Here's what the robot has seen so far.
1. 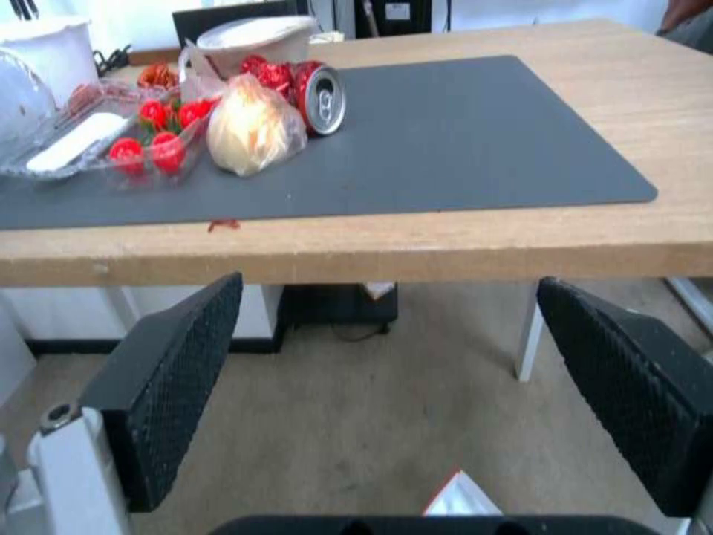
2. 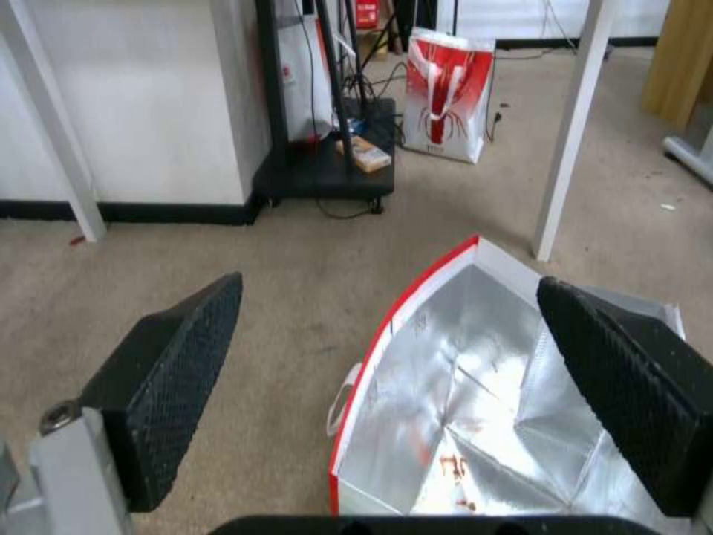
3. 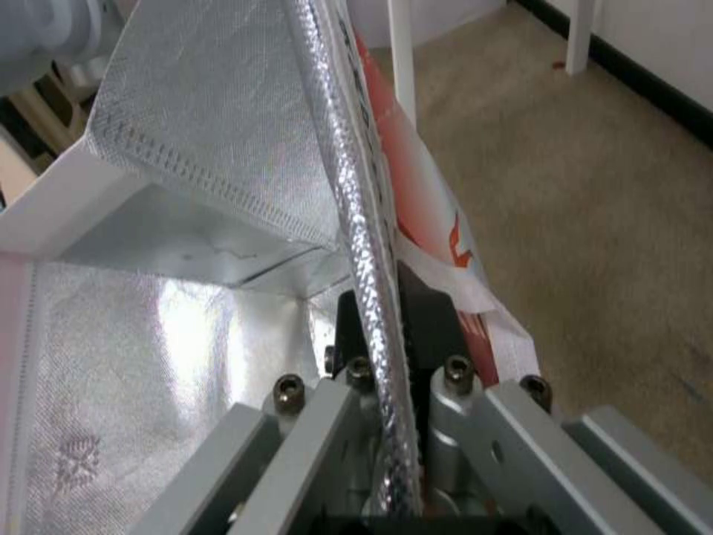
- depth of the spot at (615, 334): 63.9 cm
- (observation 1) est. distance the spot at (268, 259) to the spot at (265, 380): 94.1 cm
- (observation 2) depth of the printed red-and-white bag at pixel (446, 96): 118.9 cm
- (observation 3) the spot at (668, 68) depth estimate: 84.2 cm
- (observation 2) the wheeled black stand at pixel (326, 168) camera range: 108.1 cm
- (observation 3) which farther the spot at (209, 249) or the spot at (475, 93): The spot at (475, 93)
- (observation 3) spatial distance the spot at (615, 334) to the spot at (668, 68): 55.5 cm
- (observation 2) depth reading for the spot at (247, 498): 50.6 cm
